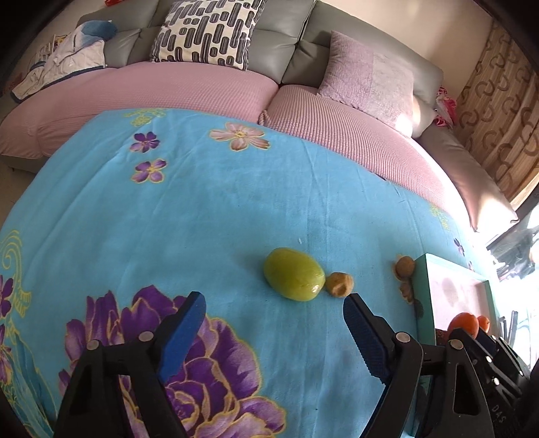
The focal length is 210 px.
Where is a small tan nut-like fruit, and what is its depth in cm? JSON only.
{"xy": [339, 283], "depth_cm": 16.9}
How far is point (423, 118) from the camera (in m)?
0.67
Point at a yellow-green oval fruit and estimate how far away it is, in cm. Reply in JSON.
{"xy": [292, 273], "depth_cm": 15.0}
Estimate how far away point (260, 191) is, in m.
0.22
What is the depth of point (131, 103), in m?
0.29
